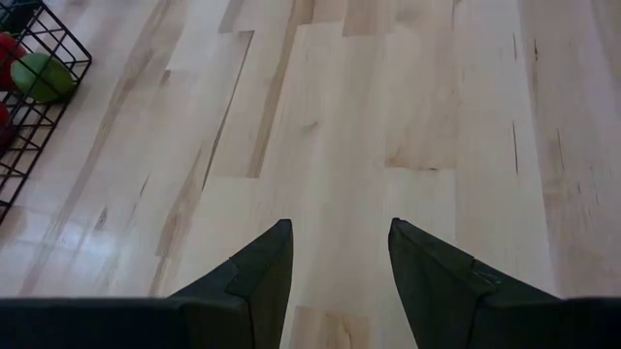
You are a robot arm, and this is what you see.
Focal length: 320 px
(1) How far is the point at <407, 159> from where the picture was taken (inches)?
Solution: It's 8.1 in away.
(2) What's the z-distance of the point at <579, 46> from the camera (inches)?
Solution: 8.3 in from the camera.
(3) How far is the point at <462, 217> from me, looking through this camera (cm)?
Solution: The camera is 18.2 cm from the point at <462, 217>.
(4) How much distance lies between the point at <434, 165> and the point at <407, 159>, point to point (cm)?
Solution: Roughly 1.7 cm in a straight line.
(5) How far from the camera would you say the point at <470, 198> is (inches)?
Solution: 7.3 in.
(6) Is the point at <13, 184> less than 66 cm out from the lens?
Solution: Yes
